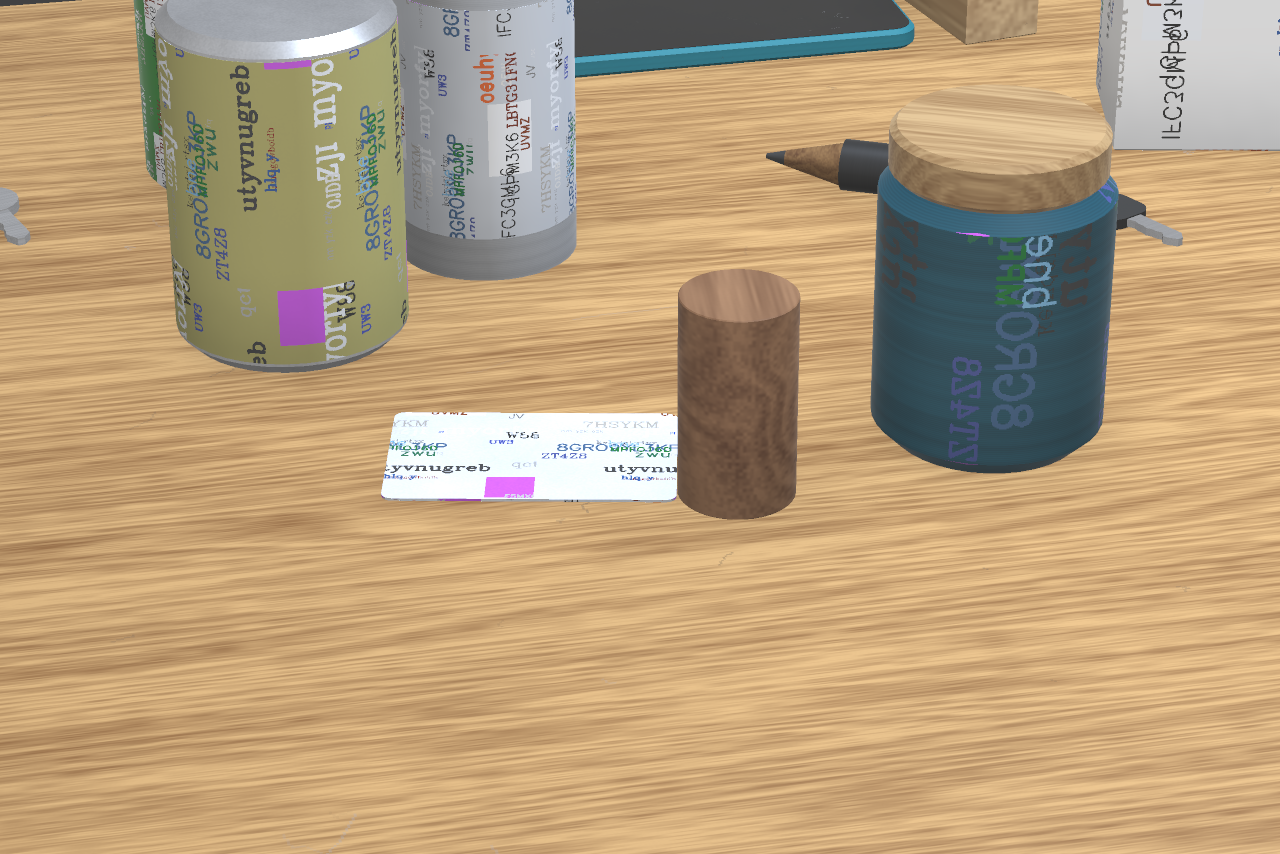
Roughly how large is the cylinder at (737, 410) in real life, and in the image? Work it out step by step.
Real size ≈ 7.2 cm
Edges: (737, 519), (739, 269)
Apparent size = √((739 − 737)² + (519 − 269)²) = 250 px
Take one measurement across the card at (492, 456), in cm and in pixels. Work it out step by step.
Real size ≈ 8.6 cm
Edges: (387, 456), (676, 458)
Apparent size = √((676 − 387)² + (458 − 456)²) = 289 px
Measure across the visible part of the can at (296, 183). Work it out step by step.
Real size ≈ 7.3 cm
Edges: (166, 188), (403, 179)
Apparent size = √((403 − 166)² + (188 − 179)²) = 237 px
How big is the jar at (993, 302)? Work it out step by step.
Real size ≈ 11.4 cm
Edges: (988, 472), (1001, 85)
Apparent size = √((1001 − 988)² + (472 − 85)²) = 387 px
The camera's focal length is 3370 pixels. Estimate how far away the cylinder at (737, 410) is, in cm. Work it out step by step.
Distance from the camera = focal length × real size ÷ apparent size = 3370 × 7.2 ÷ 250 = 97.1 cm
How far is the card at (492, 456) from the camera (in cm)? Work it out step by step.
Distance from the camera = focal length × real size ÷ apparent size = 3370 × 8.6 ÷ 289 = 100.3 cm
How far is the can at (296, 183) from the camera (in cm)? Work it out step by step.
Distance from the camera = focal length × real size ÷ apparent size = 3370 × 7.3 ÷ 237 = 103.8 cm
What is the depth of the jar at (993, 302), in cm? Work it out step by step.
Distance from the camera = focal length × real size ÷ apparent size = 3370 × 11.4 ÷ 387 = 99.3 cm
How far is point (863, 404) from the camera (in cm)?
103.2
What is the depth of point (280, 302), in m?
1.036
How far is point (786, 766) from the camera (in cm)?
85.6
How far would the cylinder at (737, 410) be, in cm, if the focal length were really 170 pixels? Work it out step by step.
Distance from the camera = focal length × real size ÷ apparent size = 170 × 7.2 ÷ 250 = 4.9 cm
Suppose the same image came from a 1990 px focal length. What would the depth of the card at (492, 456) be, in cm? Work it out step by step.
Distance from the camera = focal length × real size ÷ apparent size = 1990 × 8.6 ÷ 289 = 59.2 cm
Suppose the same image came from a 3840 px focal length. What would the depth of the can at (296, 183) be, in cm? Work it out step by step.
Distance from the camera = focal length × real size ÷ apparent size = 3840 × 7.3 ÷ 237 = 118.3 cm
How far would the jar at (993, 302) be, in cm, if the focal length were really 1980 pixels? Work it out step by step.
Distance from the camera = focal length × real size ÷ apparent size = 1980 × 11.4 ÷ 387 = 58.3 cm
